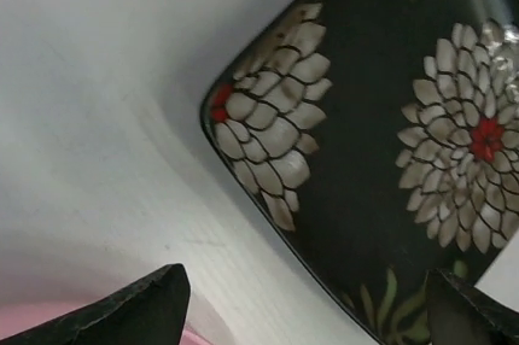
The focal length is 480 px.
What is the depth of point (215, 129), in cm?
17.7
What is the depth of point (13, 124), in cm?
16.7
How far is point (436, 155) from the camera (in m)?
0.269
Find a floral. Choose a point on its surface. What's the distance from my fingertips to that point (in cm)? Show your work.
Where the fingertips would meet: at (304, 277), depth ≈ 14.9 cm
Floral: at (488, 140), depth ≈ 28.9 cm
Forward = object depth - fingertip depth = 28.9 - 14.9 = 14.0 cm
Right of the fingertips ≈ 10.7 cm
Down from the fingertips ≈ -6.8 cm
Total distance = sqrt(forward^2 + right^2 + down^2) = sqrt(14.0^2 + 10.7^2 + (-6.8)^2) = 18.9 cm
